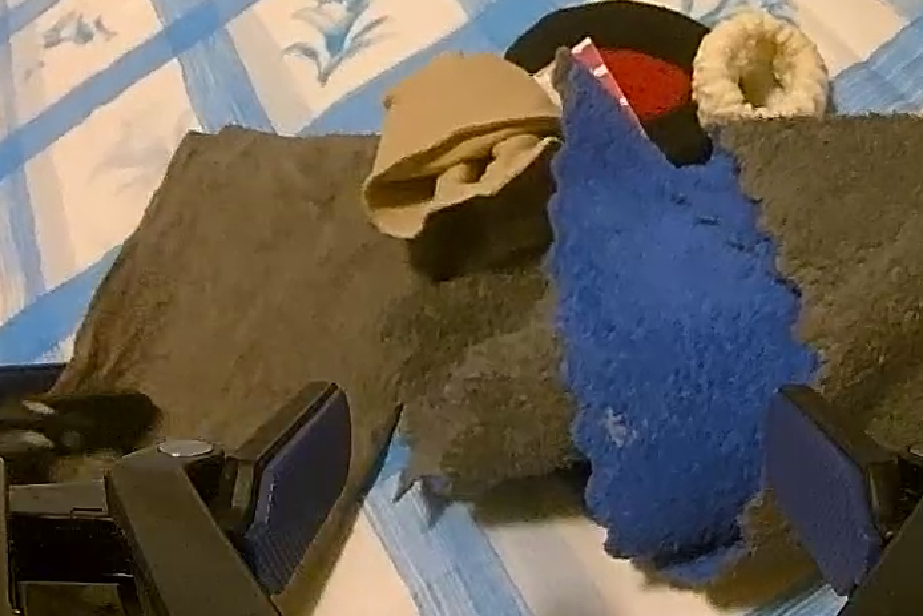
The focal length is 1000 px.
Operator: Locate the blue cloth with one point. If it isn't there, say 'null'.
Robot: (x=668, y=309)
